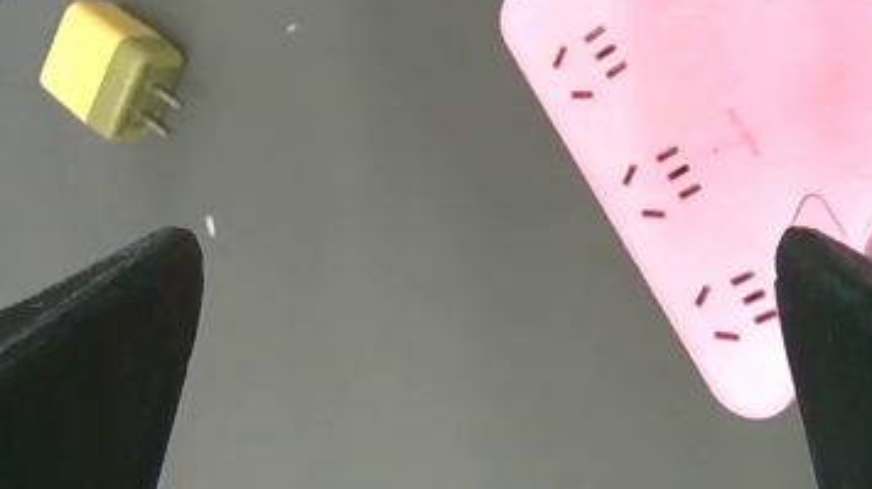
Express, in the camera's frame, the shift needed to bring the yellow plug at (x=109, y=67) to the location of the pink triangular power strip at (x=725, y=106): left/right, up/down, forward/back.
Right by 215mm, down by 16mm, back by 98mm.

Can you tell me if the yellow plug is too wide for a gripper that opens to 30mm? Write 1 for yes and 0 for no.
1

